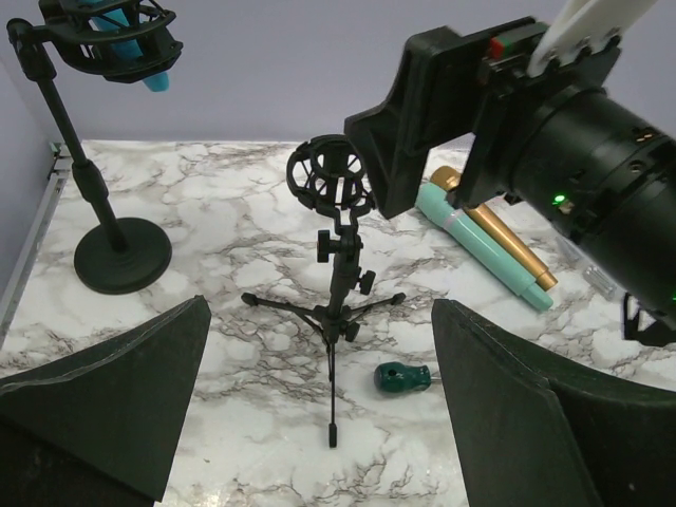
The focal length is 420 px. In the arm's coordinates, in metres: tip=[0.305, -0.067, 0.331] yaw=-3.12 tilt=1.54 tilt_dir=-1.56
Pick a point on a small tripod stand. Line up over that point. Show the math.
Small tripod stand: at (322, 194)
Where the gripper would land: (291, 478)
Gap right in the image ≈ 0.006 m
Gap up in the image ≈ 0.185 m
Image right, in the arm's axes = (cos(yaw), sin(yaw)) = (cos(-3.12), sin(-3.12)) = (-1.000, -0.022)
Image up, in the arm's axes = (-sin(yaw), cos(yaw)) = (0.022, -1.000)
Move = gap right · image right + gap up · image up = 0.006 · (-1.000, -0.022) + 0.185 · (0.022, -1.000) = (-0.002, -0.185) m
Goal = tip + move = (0.305, -0.067) + (-0.002, -0.185) = (0.303, -0.252) m
Distance to move = √((-0.002)² + (-0.185)²) = 0.185 m
Lined up already (within 0.02 m)? 0.185 ≥ 0.02, so no
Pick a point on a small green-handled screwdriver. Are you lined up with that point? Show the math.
Small green-handled screwdriver: at (393, 377)
Where the gripper would land: (291, 478)
Gap right in the image ≈ 0.098 m
Gap up in the image ≈ 0.091 m
Image right, in the arm's axes = (cos(yaw), sin(yaw)) = (cos(-3.12), sin(-3.12)) = (-1.000, -0.022)
Image up, in the arm's axes = (-sin(yaw), cos(yaw)) = (0.022, -1.000)
Move = gap right · image right + gap up · image up = 0.098 · (-1.000, -0.022) + 0.091 · (0.022, -1.000) = (-0.096, -0.093) m
Goal = tip + move = (0.305, -0.067) + (-0.096, -0.093) = (0.209, -0.160) m
Distance to move = √((-0.096)² + (-0.093)²) = 0.134 m
Lined up (within 0.02 m)? 0.134 ≥ 0.02, so no
